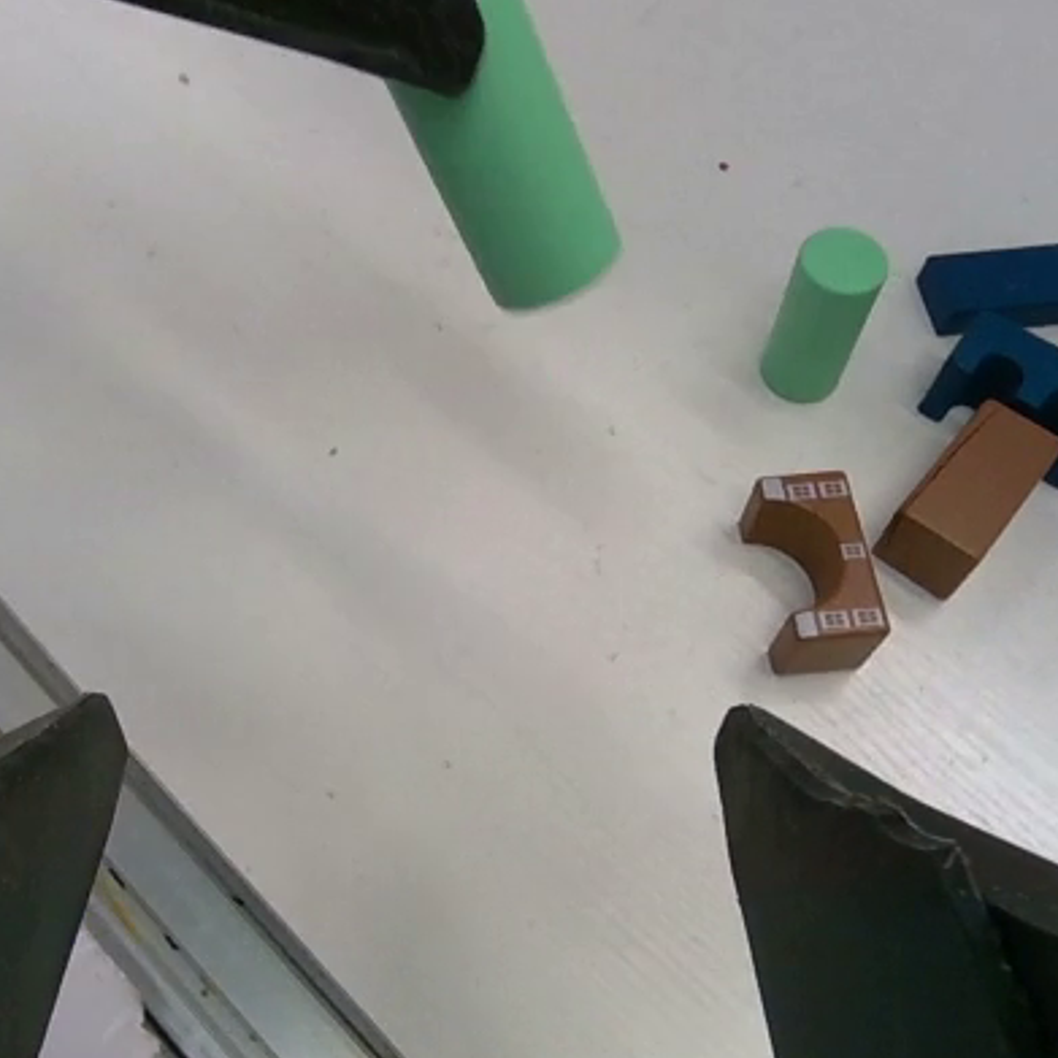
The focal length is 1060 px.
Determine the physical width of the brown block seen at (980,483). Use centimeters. roughly 2.8cm
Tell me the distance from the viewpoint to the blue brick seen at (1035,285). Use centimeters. roughly 39.8cm
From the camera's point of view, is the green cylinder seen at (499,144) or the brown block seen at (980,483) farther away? the brown block
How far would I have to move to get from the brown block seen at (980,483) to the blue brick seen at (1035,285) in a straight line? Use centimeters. roughly 11.0cm
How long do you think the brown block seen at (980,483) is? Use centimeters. roughly 6.4cm
